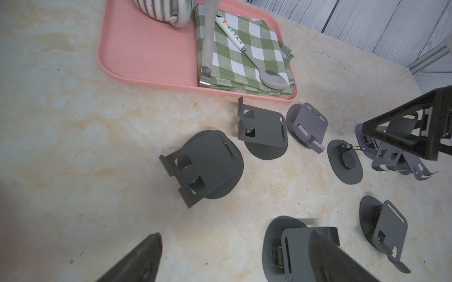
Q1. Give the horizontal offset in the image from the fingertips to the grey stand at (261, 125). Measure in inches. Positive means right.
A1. 1.7

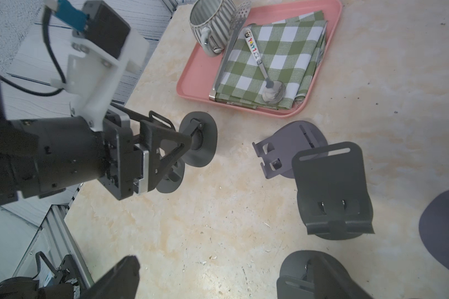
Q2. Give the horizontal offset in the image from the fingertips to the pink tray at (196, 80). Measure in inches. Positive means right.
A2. -2.8

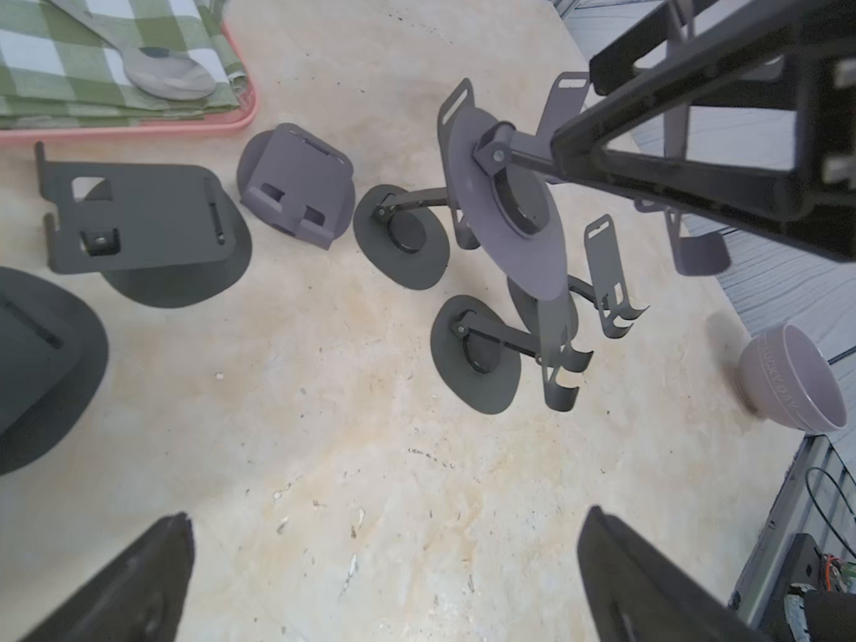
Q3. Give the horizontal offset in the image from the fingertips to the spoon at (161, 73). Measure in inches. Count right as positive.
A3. -5.0

